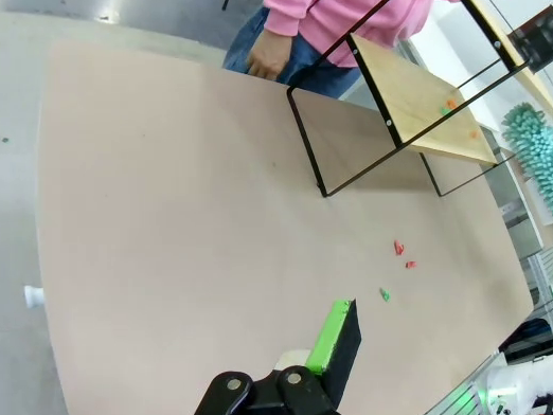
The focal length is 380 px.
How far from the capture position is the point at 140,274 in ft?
1.34

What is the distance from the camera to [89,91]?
46.8cm

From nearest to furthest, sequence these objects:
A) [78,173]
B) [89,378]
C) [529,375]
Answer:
[89,378] → [78,173] → [529,375]

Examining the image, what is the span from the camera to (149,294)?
0.41 metres

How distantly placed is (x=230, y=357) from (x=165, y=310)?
102 mm

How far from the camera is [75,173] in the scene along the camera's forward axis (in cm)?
40.3

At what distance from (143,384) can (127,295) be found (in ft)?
0.32

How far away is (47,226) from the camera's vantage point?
34.5cm

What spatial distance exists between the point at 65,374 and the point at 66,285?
88mm

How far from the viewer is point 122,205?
0.44 meters

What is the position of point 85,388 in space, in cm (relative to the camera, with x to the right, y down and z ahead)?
(-17.8, 16.3, 29.5)

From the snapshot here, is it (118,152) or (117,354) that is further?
(118,152)

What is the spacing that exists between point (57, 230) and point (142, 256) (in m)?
0.11

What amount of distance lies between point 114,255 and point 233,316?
0.18 meters

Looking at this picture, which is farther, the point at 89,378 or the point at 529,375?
the point at 529,375

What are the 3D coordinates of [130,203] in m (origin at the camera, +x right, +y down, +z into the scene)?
(-0.179, -0.005, 0.448)

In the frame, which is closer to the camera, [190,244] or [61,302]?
[61,302]

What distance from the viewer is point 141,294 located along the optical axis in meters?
0.40

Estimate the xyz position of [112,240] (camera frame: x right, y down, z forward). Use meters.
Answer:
(-0.184, 0.037, 0.403)

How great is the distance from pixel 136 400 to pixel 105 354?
0.05m

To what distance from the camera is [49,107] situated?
40.6 centimetres

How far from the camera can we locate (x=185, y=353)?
15.84 inches

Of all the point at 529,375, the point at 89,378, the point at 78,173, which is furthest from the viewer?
the point at 529,375
